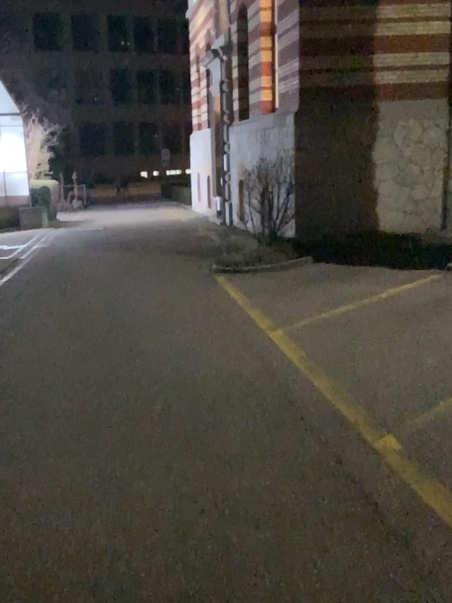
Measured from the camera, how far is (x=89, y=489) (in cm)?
396

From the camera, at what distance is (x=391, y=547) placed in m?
3.22

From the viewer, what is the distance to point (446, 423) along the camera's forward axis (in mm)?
4637

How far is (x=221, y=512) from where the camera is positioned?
11.9ft

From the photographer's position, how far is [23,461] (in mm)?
4369

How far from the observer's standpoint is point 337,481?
154 inches

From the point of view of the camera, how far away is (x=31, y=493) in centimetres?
394

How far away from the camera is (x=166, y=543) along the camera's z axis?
3.35m

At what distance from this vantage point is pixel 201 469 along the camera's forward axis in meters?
4.16
